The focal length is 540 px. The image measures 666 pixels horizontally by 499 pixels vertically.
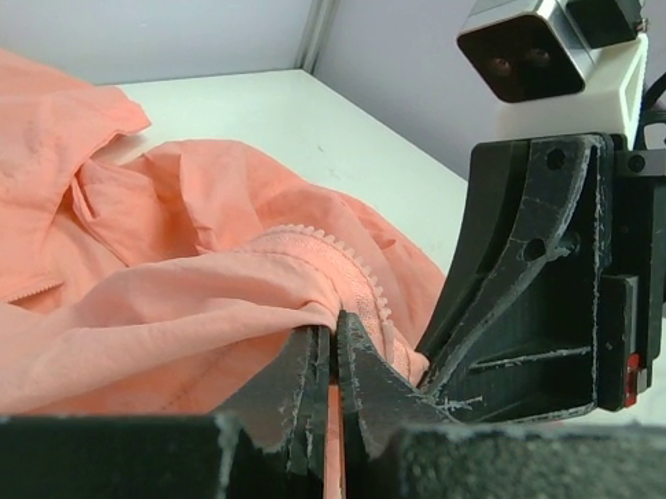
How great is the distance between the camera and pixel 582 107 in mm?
205

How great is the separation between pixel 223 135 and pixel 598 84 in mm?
500

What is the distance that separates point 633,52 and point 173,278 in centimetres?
18.0

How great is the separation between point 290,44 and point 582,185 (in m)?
0.755

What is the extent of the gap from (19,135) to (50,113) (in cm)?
3.5

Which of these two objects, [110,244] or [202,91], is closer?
[110,244]

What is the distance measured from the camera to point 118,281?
0.539ft

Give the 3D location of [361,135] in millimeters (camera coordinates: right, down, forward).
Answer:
(40, -160, 757)

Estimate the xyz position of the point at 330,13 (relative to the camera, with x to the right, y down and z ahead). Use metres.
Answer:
(-0.004, -0.377, 0.863)

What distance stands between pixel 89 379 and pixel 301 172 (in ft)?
1.656

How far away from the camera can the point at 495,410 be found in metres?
0.190

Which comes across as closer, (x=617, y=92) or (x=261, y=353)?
(x=261, y=353)

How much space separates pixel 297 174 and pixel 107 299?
42.1 cm

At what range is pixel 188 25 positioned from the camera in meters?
0.704

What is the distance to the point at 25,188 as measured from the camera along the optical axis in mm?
421

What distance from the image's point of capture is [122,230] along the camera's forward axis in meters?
0.431

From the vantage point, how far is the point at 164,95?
66.9cm

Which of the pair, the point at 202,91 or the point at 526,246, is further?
the point at 202,91

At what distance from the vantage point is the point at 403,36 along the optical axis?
2.607 ft

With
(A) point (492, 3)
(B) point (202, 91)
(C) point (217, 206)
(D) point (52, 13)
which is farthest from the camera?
(B) point (202, 91)

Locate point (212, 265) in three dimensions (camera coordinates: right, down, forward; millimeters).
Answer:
(-34, 4, 152)

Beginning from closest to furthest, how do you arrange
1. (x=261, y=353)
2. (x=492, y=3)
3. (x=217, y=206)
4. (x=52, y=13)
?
1. (x=261, y=353)
2. (x=492, y=3)
3. (x=217, y=206)
4. (x=52, y=13)

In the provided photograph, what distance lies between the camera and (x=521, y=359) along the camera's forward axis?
19.1 cm
